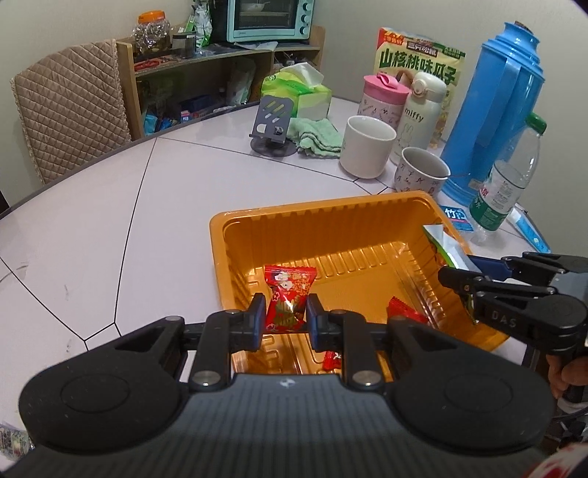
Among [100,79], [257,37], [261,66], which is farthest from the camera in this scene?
[261,66]

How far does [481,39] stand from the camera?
24.27 inches

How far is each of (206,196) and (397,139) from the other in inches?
13.92

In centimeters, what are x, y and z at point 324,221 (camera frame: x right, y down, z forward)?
(4.1, -1.1, 29.8)

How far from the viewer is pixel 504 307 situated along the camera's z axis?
129 mm

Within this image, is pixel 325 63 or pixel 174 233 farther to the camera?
pixel 325 63

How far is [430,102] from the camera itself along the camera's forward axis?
37.9 cm

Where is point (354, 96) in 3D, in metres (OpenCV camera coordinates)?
(0.317, -0.644, 1.167)

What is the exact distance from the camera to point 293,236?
0.297 m

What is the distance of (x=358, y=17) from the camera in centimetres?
89.8

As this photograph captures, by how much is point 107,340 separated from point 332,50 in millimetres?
1370

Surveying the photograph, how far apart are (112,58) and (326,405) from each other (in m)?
1.115

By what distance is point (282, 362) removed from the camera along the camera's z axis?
0.780 feet

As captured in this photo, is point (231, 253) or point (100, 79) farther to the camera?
point (100, 79)

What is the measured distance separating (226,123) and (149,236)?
327 mm

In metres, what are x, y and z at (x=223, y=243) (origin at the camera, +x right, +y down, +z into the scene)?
(-0.058, 0.010, 0.244)

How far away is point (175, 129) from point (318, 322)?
53.9cm

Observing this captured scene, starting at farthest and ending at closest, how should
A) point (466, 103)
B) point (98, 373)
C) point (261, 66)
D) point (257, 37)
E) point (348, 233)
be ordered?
point (261, 66) → point (257, 37) → point (466, 103) → point (348, 233) → point (98, 373)

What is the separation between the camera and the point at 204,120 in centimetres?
54.5

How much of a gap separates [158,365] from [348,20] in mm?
1354

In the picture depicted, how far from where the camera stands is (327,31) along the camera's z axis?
41.01 inches

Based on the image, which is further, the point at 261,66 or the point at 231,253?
the point at 261,66

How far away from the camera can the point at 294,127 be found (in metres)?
0.482
